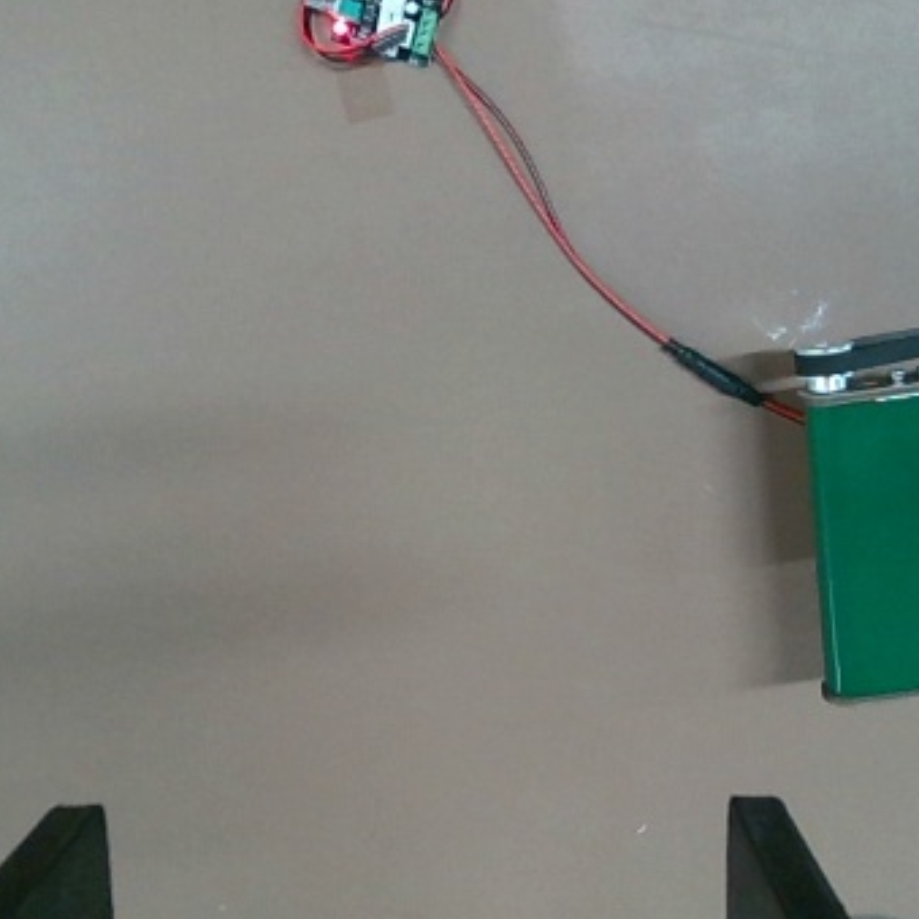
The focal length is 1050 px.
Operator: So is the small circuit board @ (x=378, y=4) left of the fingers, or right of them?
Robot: Left.
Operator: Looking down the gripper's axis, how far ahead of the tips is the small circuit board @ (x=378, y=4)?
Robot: 36.8cm.
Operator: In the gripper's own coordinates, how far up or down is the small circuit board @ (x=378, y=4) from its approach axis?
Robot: Up 23.8cm.
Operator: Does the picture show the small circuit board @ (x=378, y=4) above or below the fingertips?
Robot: Above.
